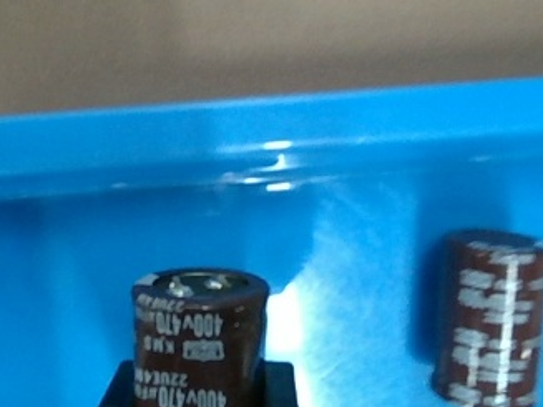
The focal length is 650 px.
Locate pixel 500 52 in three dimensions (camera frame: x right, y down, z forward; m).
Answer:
(0.067, -0.044, 0.189)

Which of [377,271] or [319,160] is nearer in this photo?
[319,160]

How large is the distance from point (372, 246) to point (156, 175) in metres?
0.068

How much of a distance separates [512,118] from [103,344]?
12.8cm

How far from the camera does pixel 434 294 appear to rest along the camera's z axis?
19.9 cm

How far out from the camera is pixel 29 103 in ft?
0.563

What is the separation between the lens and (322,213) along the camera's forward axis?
0.621 ft

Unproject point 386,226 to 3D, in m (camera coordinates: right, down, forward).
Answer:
(0.034, 0.007, 0.193)

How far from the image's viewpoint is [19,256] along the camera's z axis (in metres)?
0.179

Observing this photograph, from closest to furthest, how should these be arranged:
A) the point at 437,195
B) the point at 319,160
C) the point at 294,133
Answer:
the point at 294,133 < the point at 319,160 < the point at 437,195

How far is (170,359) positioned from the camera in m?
0.126

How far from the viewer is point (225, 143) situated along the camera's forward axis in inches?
5.92

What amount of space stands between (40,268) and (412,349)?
114 mm

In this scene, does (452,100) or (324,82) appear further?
(324,82)

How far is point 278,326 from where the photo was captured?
194 millimetres

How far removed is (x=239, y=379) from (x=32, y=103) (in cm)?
9.6

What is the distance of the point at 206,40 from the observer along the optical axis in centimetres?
17.6
